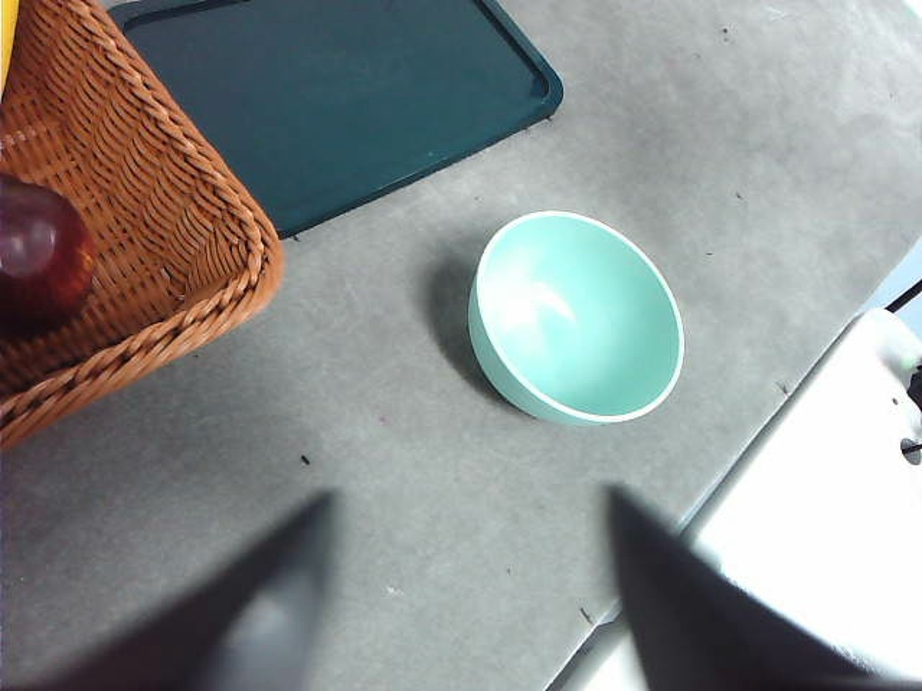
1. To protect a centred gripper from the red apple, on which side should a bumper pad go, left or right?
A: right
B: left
B
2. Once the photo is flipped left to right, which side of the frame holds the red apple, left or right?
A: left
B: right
B
